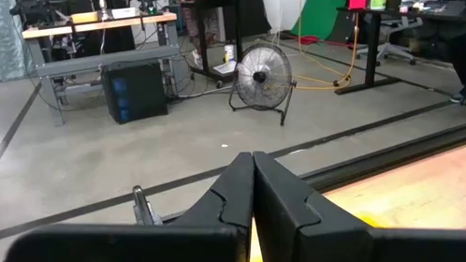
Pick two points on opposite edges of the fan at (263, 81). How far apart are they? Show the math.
True size: about 51.8 cm
Edge pixels: (255, 110), (274, 46)
Size in pixels = sqrt((274 - 255)^2 + (110 - 46)^2) = 67 px
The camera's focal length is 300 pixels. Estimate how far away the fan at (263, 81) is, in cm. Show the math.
Distance = focal length * true size / size in pixels = 300 * 51.8 / 67 = 231.9 cm
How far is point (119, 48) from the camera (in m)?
2.770
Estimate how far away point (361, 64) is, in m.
3.411
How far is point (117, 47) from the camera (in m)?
2.764
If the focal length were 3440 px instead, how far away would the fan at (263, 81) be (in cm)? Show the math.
Distance = focal length * true size / size in pixels = 3440 * 51.8 / 67 = 2659.6 cm
